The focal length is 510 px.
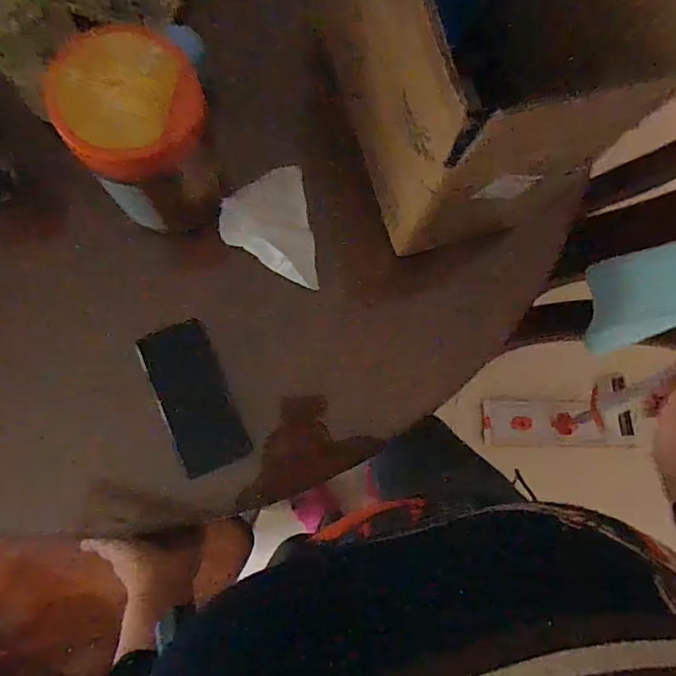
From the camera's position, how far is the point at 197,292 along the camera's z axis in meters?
0.59

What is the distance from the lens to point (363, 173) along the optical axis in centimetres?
63.1

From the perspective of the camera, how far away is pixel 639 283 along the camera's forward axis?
0.66m

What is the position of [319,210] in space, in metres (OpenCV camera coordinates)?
(-0.022, -0.155, 0.622)

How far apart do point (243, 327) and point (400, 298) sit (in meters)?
0.20

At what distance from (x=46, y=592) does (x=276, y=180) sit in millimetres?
851

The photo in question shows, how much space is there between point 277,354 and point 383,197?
232 mm

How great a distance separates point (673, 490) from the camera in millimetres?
470

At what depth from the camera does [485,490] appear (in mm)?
806

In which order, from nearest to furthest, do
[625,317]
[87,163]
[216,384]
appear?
[87,163] → [216,384] → [625,317]

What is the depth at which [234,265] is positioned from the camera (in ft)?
1.96

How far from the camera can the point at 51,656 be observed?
0.92 m

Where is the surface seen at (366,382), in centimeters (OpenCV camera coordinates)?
(3.6, 5.5, 63.1)

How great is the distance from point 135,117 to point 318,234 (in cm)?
23.1

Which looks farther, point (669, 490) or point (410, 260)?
point (410, 260)

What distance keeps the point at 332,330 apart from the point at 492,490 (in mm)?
397

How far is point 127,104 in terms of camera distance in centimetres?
46.1

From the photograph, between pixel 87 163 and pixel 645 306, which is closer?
pixel 87 163

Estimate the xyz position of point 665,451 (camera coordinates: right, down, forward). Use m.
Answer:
(0.308, 0.106, 0.478)

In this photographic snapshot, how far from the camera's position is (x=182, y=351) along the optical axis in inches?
23.19

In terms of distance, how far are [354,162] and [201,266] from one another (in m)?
0.23

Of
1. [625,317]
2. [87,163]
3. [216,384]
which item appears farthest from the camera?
[625,317]

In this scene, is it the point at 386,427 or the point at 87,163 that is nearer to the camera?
the point at 87,163
